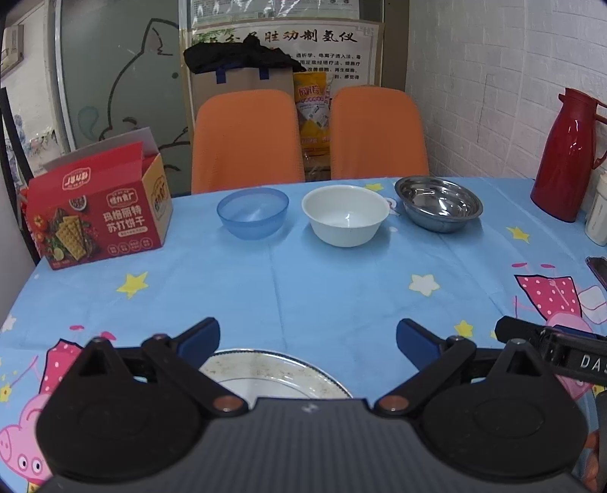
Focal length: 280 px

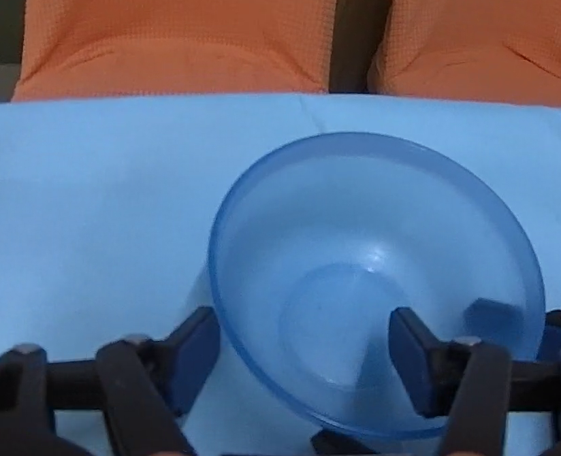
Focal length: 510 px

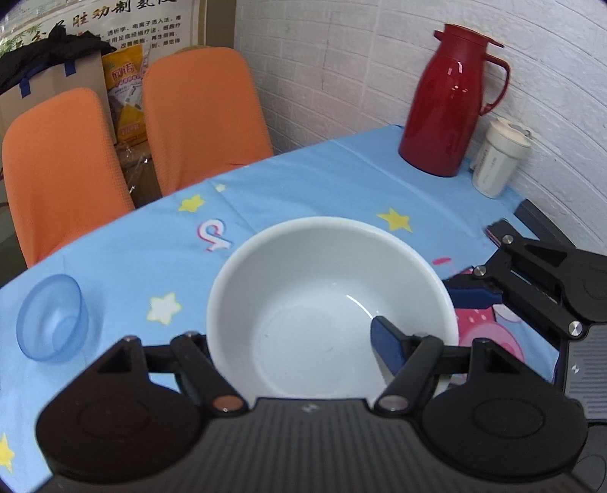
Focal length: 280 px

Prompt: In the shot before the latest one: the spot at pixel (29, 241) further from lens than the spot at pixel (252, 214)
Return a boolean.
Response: True

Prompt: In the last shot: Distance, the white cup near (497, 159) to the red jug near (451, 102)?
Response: About 12.9 cm.

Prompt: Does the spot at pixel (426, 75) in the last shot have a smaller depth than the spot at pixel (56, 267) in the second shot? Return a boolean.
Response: False

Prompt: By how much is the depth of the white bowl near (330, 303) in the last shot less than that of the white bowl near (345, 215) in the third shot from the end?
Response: 25.8 cm.

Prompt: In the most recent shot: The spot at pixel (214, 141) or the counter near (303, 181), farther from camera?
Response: The spot at pixel (214, 141).

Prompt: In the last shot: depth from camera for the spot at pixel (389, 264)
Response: About 13.8 cm.

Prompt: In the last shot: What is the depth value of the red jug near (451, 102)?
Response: About 39.3 cm.

